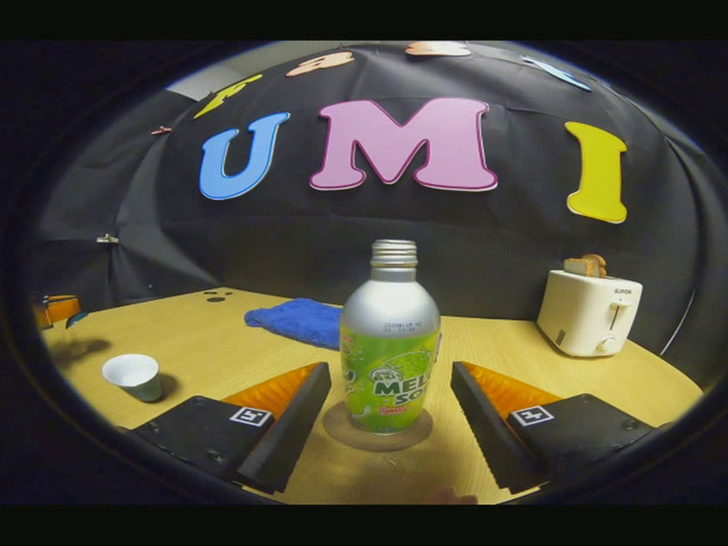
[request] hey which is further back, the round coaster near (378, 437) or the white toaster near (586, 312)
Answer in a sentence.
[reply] Between the round coaster near (378, 437) and the white toaster near (586, 312), the object deeper in the scene is the white toaster.
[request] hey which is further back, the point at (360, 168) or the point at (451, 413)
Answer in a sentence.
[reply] Between the point at (360, 168) and the point at (451, 413), the object deeper in the scene is the point at (360, 168).
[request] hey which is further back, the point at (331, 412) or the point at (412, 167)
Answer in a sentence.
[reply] Between the point at (331, 412) and the point at (412, 167), the object deeper in the scene is the point at (412, 167).
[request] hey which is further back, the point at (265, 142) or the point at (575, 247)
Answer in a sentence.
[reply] Between the point at (265, 142) and the point at (575, 247), the object deeper in the scene is the point at (265, 142).
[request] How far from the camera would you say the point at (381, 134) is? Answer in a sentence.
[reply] The estimated depth of the point at (381, 134) from the camera is 16.7 inches.
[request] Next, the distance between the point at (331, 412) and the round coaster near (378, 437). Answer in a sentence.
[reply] The point at (331, 412) and the round coaster near (378, 437) are 2.3 inches apart.
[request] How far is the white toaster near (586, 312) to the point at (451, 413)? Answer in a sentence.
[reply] The actual distance between the white toaster near (586, 312) and the point at (451, 413) is close to 10.2 inches.
